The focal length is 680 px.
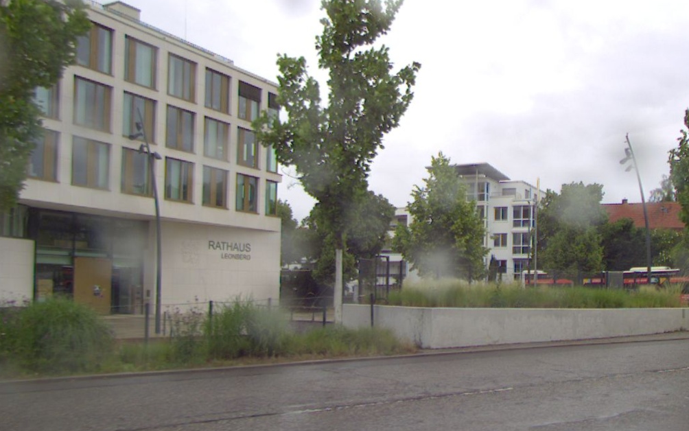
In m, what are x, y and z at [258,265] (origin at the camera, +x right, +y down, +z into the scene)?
(-6.53, 3.73, 52.96)

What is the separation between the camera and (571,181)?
62.6m

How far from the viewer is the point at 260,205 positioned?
5278 centimetres

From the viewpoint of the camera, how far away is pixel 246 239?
52.2 metres

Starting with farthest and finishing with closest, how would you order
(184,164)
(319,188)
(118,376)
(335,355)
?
(184,164)
(319,188)
(335,355)
(118,376)

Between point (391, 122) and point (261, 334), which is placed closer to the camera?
point (261, 334)

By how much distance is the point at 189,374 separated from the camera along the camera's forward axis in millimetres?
10563

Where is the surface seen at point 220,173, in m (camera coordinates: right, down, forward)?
(-8.69, -2.77, 49.69)

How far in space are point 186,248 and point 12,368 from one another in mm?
39592

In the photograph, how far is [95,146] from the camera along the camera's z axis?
41.9 meters

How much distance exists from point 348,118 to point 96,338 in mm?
6222

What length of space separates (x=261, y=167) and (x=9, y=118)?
4283cm

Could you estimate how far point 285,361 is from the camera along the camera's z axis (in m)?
10.9

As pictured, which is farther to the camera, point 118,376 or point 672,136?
point 672,136

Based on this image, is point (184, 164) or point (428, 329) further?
point (184, 164)

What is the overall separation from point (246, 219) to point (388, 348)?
132 feet

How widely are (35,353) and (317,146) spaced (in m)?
5.80

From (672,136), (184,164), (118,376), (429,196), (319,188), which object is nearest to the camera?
(118,376)

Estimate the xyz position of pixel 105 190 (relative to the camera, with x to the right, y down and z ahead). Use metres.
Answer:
(-13.85, -1.33, 41.51)

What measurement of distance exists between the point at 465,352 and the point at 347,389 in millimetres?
4309

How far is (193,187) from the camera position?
47.2m

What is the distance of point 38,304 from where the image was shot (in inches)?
420

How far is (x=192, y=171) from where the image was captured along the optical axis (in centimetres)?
4731
